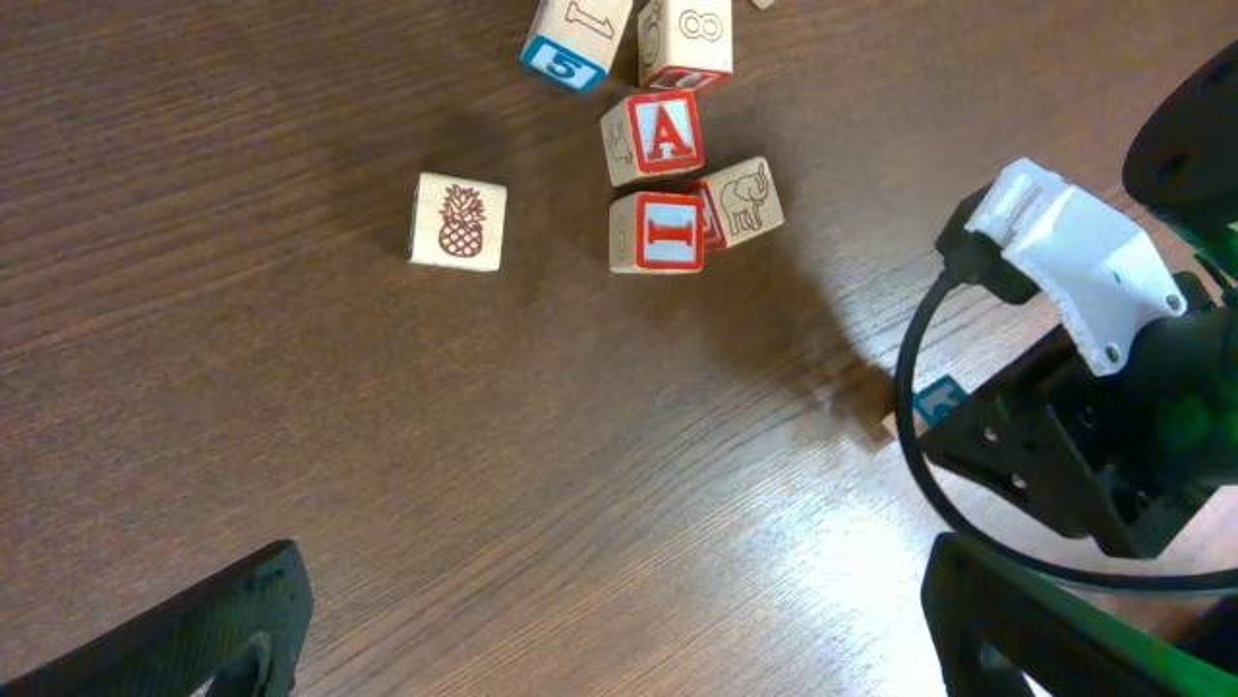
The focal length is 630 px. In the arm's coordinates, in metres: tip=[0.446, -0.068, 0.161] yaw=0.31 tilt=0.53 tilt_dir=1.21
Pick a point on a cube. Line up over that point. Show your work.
Cube: pixel (457, 204)
Where the gripper would land: (473, 412)
Error right in the image ≈ -0.009 m
Error up in the image ≈ 0.079 m
Image right, in the arm's axes = (cos(yaw), sin(yaw)) = (cos(0.31), sin(0.31)) = (0.952, 0.305)
Image up, in the arm's axes = (-sin(yaw), cos(yaw)) = (-0.305, 0.952)
Move = error right × image right + error up × image up = -0.009 × (0.952, 0.305) + 0.079 × (-0.305, 0.952) = (-0.033, 0.072) m
New position = tip + move = (0.446, -0.068) + (-0.033, 0.072) = (0.413, 0.004) m
Length of the move = √((-0.033)² + 0.072²) = 0.079 m
Lined up before the move (within 0.02 m)? 0.079 ≥ 0.02, so no
